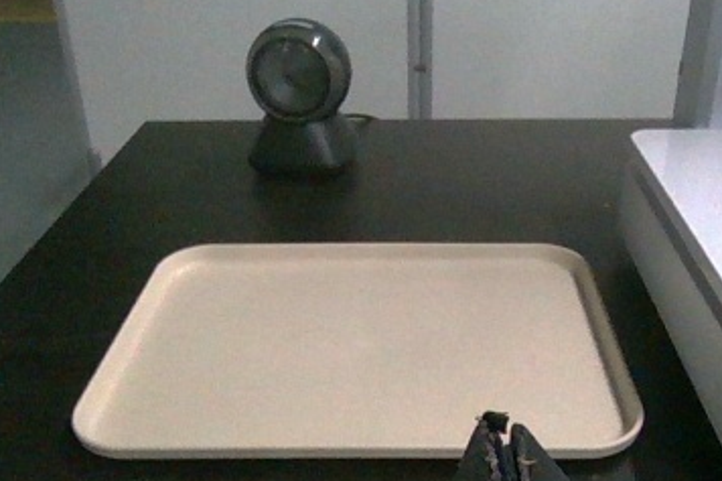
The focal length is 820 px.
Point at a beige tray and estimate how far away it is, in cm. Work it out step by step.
Position in the image: (254, 350)
Edges: (110, 351), (617, 351)
Size in the image = 617 − 110 = 507 px
Physical size ≈ 30.1 cm
Distance from the camera = focal length × physical size ÷ size in the image = 820 × 30.1 ÷ 507 = 48.7 cm
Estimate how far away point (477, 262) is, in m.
0.589
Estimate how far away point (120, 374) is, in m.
0.476
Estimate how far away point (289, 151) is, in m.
0.728
